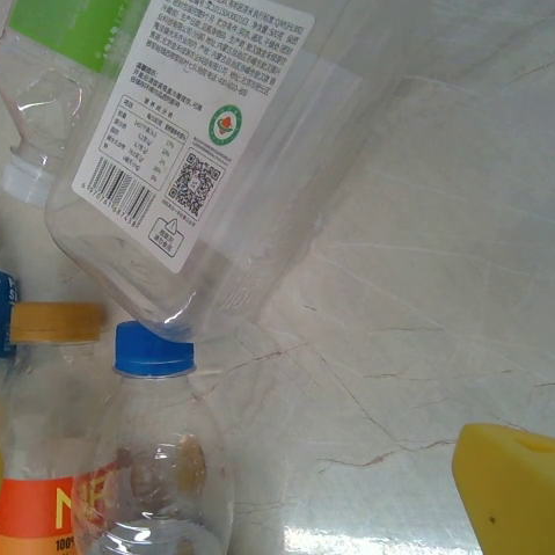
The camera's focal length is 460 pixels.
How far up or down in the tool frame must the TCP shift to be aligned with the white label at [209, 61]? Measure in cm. Up by 7.1 cm
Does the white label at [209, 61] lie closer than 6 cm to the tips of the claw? No
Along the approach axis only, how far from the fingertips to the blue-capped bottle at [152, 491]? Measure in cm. Approx. 5.5 cm
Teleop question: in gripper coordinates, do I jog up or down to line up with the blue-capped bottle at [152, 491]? Down
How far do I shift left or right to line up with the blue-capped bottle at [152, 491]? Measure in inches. Left by 1.1 in
